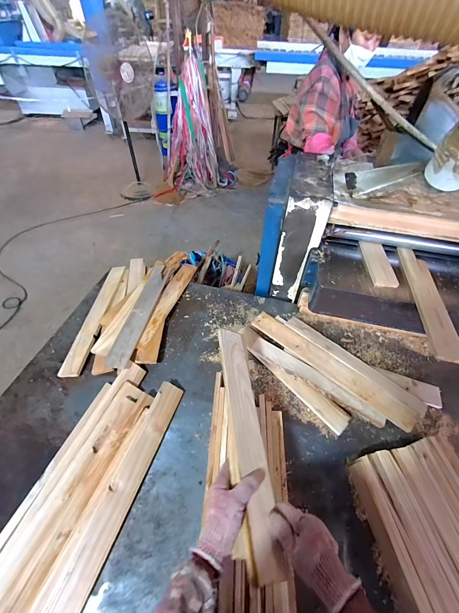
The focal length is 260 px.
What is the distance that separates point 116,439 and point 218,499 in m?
0.362

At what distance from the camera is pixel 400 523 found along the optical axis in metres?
0.573

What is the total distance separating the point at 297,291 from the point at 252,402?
0.537 m

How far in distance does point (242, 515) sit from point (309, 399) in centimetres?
42.8

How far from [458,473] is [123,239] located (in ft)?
7.959

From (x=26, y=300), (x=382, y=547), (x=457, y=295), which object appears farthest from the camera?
(x=26, y=300)

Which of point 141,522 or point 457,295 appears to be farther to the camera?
point 457,295

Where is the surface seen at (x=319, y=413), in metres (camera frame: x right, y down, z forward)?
(0.267, 0.316, 0.780)

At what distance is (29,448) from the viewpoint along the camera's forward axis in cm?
71.4

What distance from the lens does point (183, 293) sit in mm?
1100

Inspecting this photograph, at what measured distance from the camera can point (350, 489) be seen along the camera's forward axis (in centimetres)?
67.0

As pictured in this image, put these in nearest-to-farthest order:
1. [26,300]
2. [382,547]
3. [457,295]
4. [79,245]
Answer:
[382,547], [457,295], [26,300], [79,245]

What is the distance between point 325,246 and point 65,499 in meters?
1.006

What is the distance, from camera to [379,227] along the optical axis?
2.612ft

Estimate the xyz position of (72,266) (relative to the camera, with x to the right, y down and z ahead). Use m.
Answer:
(-1.225, -0.308, 2.063)

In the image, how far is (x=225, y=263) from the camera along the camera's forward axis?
1548 mm

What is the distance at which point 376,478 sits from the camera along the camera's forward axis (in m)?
0.625

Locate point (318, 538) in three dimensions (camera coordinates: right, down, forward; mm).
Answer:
(143, 373, 426)

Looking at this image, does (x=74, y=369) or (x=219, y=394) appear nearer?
(x=219, y=394)

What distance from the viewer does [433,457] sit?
655 millimetres

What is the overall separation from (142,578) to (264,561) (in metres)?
0.327

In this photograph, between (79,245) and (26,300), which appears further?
(79,245)

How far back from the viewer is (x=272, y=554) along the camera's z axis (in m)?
0.428
